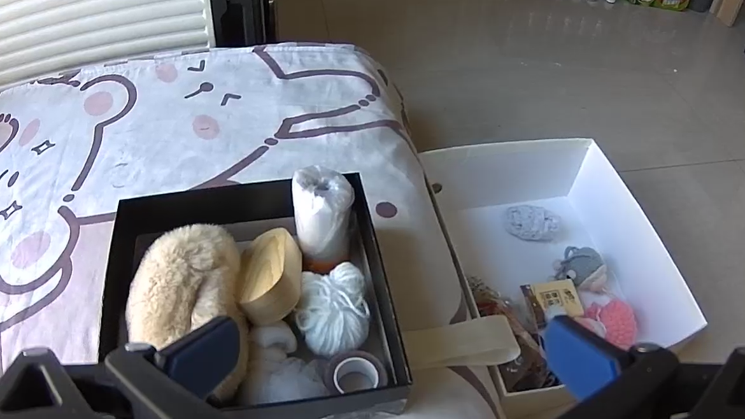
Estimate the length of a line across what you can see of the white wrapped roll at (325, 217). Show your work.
Actual span ≈ 4.1 cm
Edge pixels: (294, 221), (350, 215)
Span in the image = sqrt((350 - 294)^2 + (221 - 215)^2) = 56 px
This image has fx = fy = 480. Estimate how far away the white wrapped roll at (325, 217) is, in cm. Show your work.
Distance = focal length * actual span / span in the image = 480 * 4.1 / 56 = 35.1 cm
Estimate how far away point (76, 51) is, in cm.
54.0
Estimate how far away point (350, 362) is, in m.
0.312
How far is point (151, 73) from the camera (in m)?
0.553
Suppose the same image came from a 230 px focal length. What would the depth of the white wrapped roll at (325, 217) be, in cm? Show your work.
Distance = focal length * actual span / span in the image = 230 * 4.1 / 56 = 16.8 cm
